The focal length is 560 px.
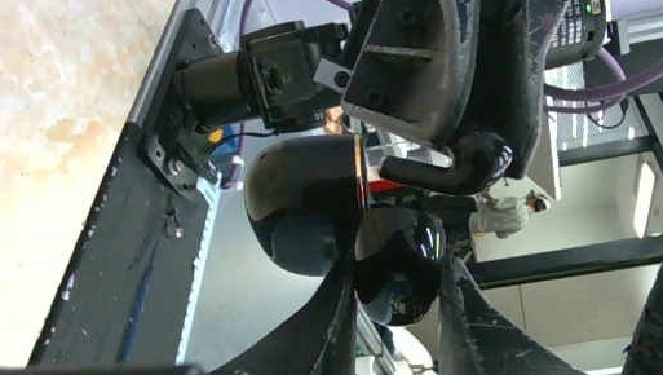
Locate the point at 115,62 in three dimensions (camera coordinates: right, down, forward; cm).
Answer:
(-16.0, -9.4, 44.4)

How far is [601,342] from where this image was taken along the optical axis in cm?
417.4

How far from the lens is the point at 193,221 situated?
1.631 ft

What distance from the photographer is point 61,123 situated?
37.6 centimetres

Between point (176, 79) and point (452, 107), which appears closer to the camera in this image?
point (452, 107)

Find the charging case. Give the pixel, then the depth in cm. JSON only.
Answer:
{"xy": [397, 265], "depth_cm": 13.0}

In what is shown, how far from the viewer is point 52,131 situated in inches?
14.48

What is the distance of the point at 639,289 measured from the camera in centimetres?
413.6

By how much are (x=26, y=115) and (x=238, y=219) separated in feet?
0.87

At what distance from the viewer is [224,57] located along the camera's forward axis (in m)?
0.49

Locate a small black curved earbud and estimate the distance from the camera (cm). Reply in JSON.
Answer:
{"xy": [469, 162], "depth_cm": 12.5}

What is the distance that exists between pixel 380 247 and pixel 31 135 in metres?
0.29

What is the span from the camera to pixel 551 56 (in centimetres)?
27.2

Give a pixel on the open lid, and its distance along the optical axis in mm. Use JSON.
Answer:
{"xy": [299, 204], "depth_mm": 135}

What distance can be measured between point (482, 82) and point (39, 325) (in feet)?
0.95

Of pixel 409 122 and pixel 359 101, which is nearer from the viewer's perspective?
pixel 409 122

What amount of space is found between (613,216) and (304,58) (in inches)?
184.99

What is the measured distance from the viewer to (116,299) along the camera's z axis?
15.35 inches

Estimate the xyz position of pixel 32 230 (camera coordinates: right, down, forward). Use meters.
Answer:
(-0.168, 0.025, 0.338)

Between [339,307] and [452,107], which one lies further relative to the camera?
[452,107]
